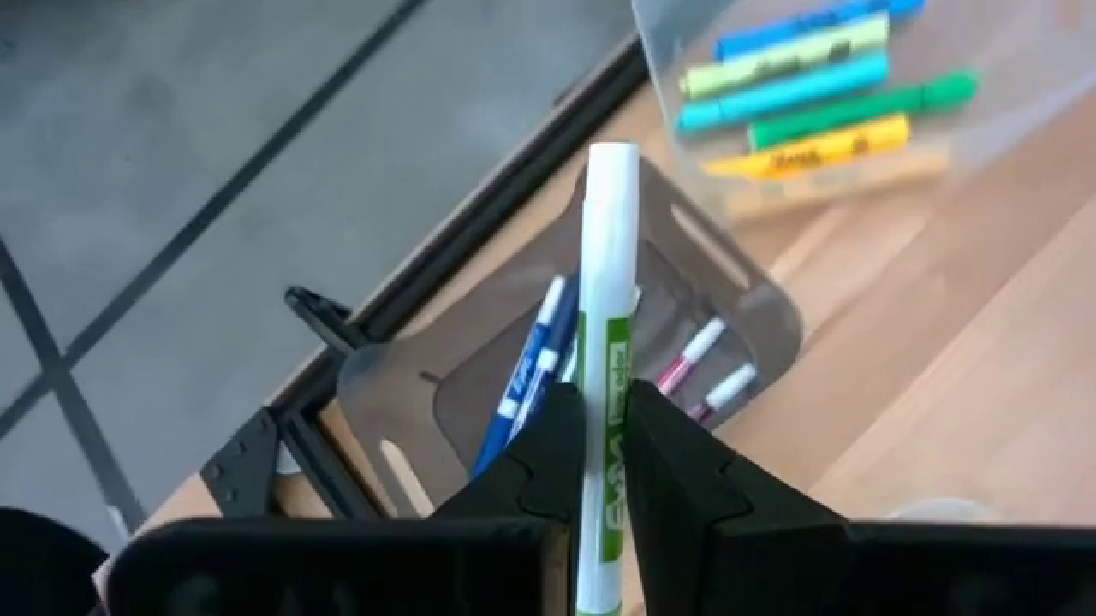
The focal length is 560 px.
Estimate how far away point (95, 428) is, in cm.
147.2
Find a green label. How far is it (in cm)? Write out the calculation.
Position in the image: (619, 353)
Edge pixels: (613, 560), (618, 319)
Size in the image = √((618 - 613)² + (560 - 319)²) = 241 px
Actual size ≈ 4.5 cm
Depth = focal length × actual size / size in the image = 560 × 4.5 / 241 = 10.5 cm
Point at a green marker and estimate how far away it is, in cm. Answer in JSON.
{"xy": [946, 93], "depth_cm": 30.5}
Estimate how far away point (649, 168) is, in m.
0.351
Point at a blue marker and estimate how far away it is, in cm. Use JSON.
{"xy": [504, 416], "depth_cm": 32.3}
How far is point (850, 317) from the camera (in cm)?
30.4
